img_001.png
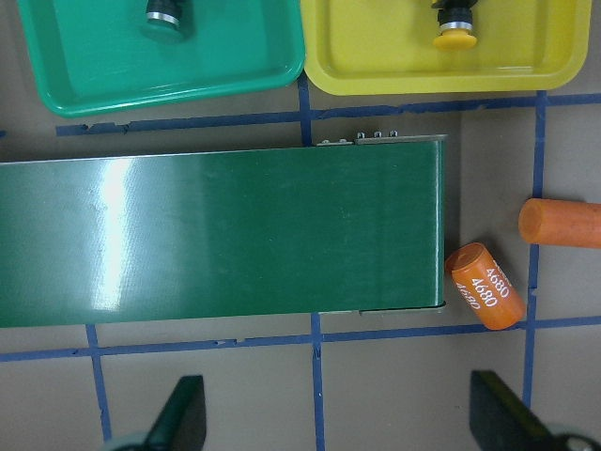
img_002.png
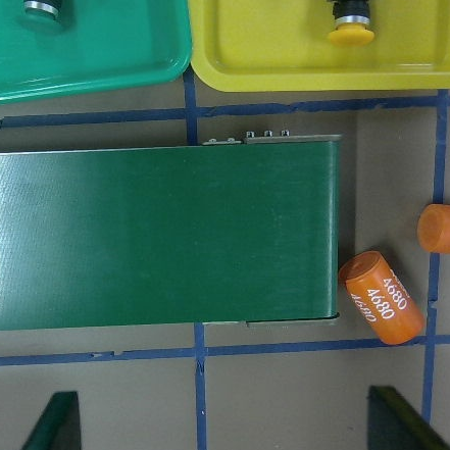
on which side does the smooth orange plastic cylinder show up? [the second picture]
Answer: Right.
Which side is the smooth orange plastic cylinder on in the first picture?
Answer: Right.
